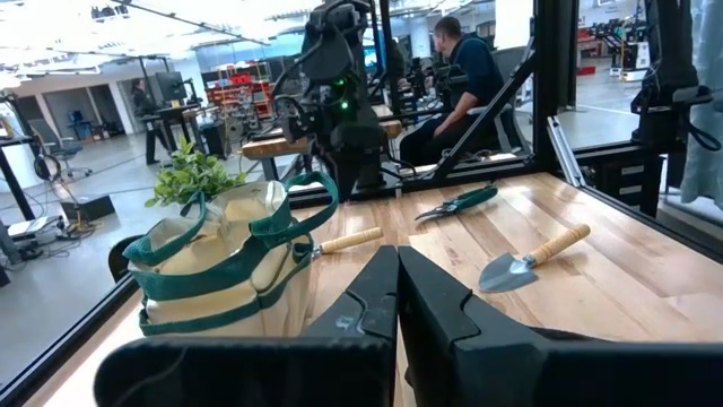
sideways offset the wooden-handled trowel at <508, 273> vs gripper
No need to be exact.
Right 17 centimetres.
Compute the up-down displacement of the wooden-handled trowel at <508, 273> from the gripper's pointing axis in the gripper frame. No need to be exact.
Down 18 centimetres.
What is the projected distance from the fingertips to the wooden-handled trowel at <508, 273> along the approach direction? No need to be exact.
31 centimetres.
